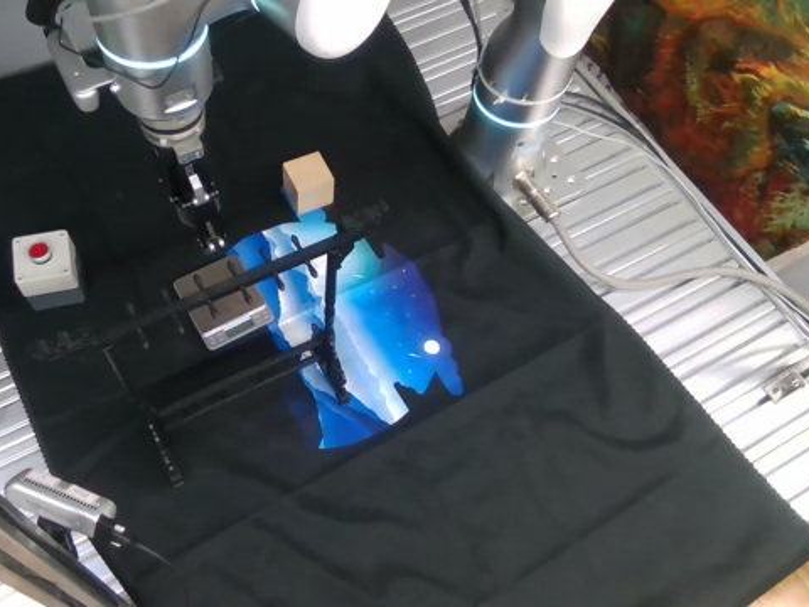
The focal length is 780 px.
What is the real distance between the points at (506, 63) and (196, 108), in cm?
45.9
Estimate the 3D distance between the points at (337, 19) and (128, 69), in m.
0.203
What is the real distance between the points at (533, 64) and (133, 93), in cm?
52.9
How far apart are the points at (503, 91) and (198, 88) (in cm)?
48.2
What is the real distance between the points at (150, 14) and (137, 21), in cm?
1.3
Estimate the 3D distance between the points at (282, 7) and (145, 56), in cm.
12.9
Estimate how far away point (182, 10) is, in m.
0.648
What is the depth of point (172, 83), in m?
0.707
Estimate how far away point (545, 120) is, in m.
1.086
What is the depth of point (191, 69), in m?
0.708
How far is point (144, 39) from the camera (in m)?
0.655
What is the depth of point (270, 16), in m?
0.657
